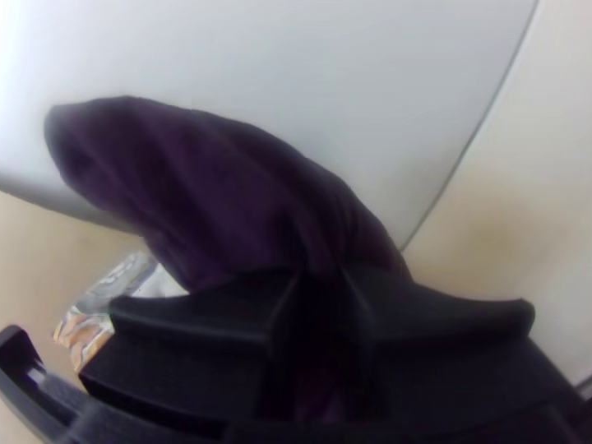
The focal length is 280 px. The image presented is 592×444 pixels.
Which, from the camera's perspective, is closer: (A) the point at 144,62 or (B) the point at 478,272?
(A) the point at 144,62

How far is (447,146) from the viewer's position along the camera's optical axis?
1.433ft

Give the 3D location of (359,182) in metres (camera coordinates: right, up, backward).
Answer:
(0.112, 0.068, -0.484)

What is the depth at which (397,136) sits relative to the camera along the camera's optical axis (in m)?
0.424

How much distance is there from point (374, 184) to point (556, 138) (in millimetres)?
400

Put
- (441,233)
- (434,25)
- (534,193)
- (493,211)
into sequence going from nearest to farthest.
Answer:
(434,25) → (534,193) → (493,211) → (441,233)

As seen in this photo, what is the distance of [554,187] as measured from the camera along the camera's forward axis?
371mm

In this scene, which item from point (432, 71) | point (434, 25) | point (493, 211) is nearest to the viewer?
point (434, 25)

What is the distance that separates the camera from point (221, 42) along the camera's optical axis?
1.031 ft

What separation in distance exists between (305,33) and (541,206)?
1.741ft

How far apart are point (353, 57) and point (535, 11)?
1.175 feet

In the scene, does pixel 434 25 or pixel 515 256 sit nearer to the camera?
pixel 434 25

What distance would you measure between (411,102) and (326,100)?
5.29 inches

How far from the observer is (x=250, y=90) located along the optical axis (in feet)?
1.202

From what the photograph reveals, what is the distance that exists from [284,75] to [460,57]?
0.275 meters

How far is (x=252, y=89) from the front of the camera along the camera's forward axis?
364mm

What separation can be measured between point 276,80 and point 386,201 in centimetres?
30.4

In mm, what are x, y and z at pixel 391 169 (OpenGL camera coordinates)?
(167, 90, -467)

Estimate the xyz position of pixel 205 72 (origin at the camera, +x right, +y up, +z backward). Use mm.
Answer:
(-132, 204, -343)

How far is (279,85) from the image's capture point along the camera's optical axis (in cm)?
36.3

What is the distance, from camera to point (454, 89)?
0.362 meters

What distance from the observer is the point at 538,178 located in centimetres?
39.9
